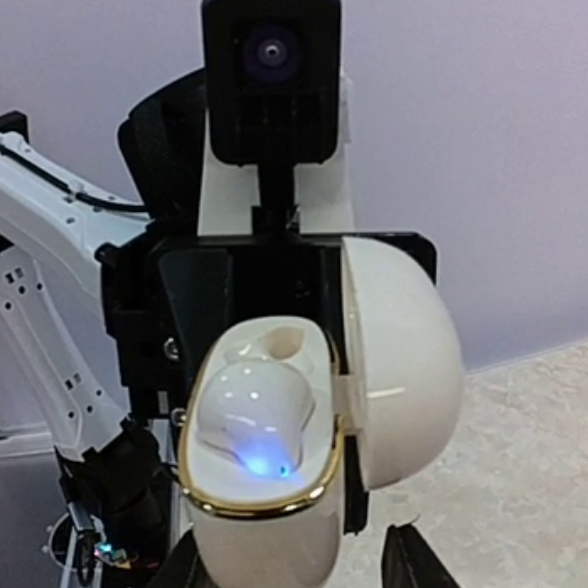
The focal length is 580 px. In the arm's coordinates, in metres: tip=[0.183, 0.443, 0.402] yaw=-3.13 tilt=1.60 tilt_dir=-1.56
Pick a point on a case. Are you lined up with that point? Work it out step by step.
Case: pixel (256, 538)
Going straight down, the gripper lands at: (298, 553)
Error right in the image ≈ -0.001 m
Error up in the image ≈ -0.017 m (measured in the arm's xy plane; from this camera angle, the point appears above the landing spot)
Image right, in the arm's axes = (cos(yaw), sin(yaw)) = (cos(-3.13), sin(-3.13)) = (-1.000, -0.012)
Image up, in the arm's axes = (-sin(yaw), cos(yaw)) = (0.012, -1.000)
Move = error right * image right + error up * image up = -0.001 * (-1.000, -0.012) + (-0.017) * (0.012, -1.000) = (0.001, 0.017) m
Goal = tip + move = (0.183, 0.443) + (0.001, 0.017) = (0.184, 0.460) m
Distance to move = sqrt(0.001^2 + 0.017^2) = 0.017 m
Lined up (within 0.02 m)? 0.017 < 0.02, so yes
